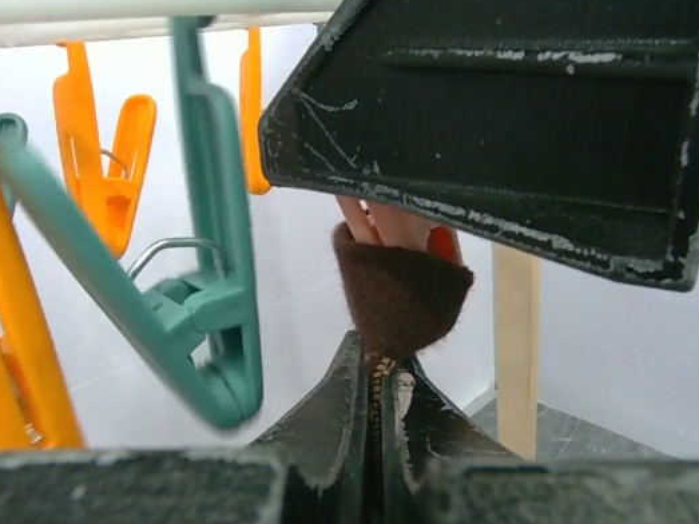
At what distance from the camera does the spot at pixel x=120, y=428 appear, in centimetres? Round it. Estimated at 46 centimetres.
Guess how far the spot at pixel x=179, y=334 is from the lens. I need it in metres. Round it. The depth is 0.10 metres.
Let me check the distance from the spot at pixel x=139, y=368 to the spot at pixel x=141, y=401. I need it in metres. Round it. Around 0.03 metres, point to point.
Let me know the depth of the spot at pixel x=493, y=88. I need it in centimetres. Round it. It's 8 centimetres away.
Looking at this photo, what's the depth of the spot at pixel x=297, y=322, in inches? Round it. I'd say 22 inches.
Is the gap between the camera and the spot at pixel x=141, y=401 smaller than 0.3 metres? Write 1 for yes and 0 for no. 0
